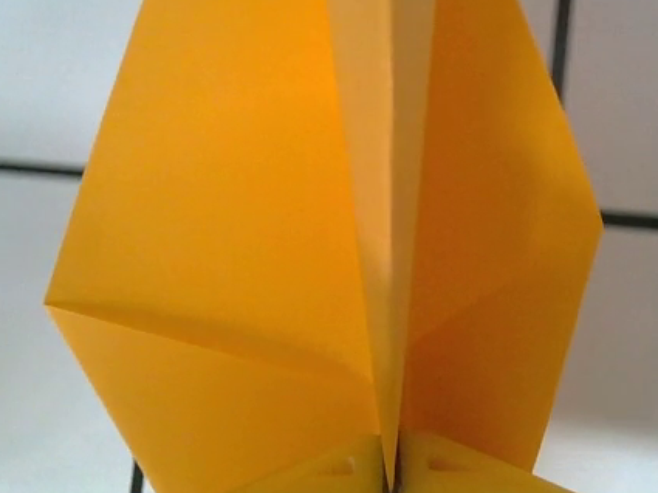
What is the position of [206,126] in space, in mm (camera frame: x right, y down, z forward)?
(-18, -18, 93)

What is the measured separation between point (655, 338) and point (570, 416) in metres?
0.026

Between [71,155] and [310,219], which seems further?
[71,155]

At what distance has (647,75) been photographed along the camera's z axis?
0.443 ft

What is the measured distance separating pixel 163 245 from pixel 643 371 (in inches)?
4.19

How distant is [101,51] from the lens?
18.5cm

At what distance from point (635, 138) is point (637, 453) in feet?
0.234

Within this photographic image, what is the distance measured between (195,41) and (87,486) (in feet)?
0.452

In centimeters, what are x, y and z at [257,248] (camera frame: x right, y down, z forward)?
(-1.0, 0.0, 9.1)

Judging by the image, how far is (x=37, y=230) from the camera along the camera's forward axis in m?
0.188

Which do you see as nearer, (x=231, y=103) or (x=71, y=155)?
(x=231, y=103)

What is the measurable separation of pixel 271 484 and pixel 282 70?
5.7 centimetres

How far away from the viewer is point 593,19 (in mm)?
140

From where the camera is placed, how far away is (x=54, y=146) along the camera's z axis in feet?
0.618

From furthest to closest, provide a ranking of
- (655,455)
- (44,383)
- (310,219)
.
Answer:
(44,383), (655,455), (310,219)

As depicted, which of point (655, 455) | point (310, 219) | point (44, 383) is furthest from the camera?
point (44, 383)

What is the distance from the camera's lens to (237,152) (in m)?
0.092

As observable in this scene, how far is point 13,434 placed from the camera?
18.7 centimetres

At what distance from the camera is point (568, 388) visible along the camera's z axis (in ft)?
0.450

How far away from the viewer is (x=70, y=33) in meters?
0.189

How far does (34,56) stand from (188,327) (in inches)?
5.51

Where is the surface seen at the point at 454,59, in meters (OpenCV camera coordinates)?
(0.018, -0.026, 0.084)

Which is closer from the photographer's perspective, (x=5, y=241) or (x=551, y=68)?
(x=551, y=68)
